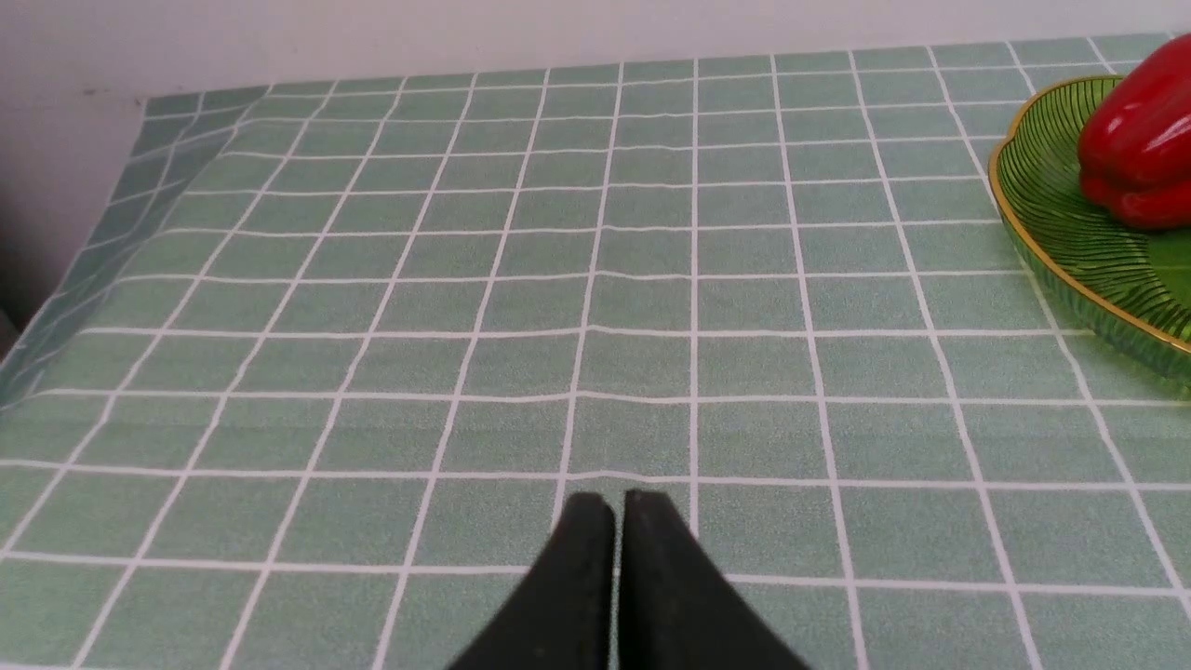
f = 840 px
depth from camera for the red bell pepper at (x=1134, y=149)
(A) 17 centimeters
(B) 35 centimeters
B
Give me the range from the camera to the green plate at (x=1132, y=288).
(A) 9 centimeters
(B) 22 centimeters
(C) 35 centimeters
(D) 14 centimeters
C
